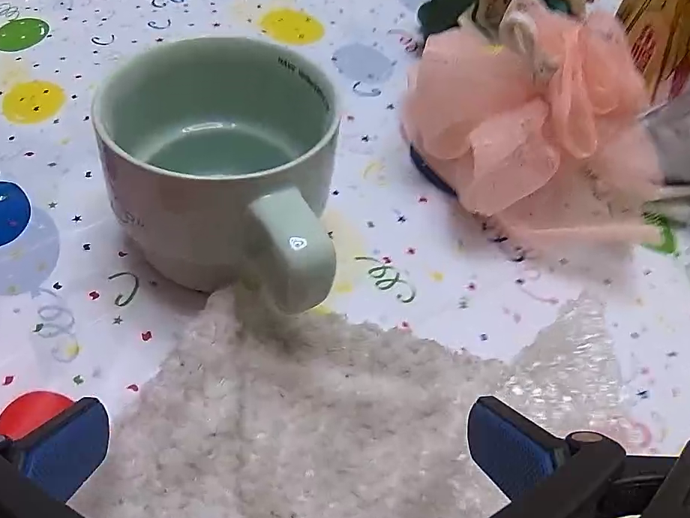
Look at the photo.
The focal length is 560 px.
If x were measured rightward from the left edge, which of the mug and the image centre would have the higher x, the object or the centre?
the centre

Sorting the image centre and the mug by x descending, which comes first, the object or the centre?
the centre

